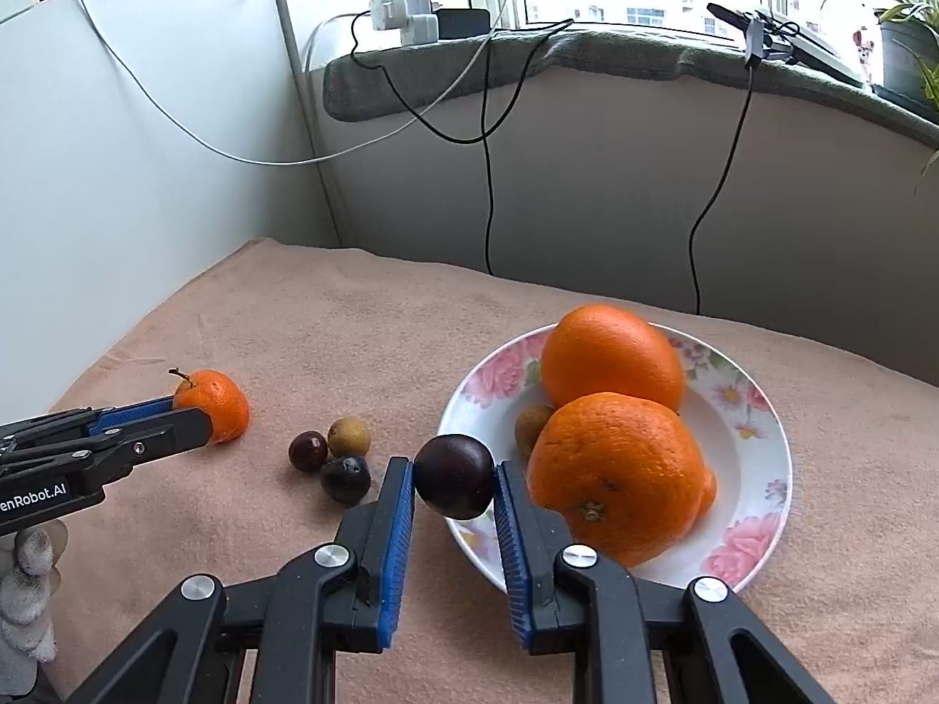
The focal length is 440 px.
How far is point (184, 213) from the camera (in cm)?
40.9
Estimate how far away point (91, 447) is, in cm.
12.6
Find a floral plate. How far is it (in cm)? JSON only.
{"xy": [749, 475], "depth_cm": 17.4}
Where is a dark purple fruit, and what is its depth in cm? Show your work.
Location: (454, 475)
Edges: (454, 434), (454, 519)
Apparent size = 519 - 434 = 85 px
Real size ~ 2.3 cm
Depth = focal length * real size / apparent size = 440 * 2.3 / 85 = 11.9 cm
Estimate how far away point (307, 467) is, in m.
0.24
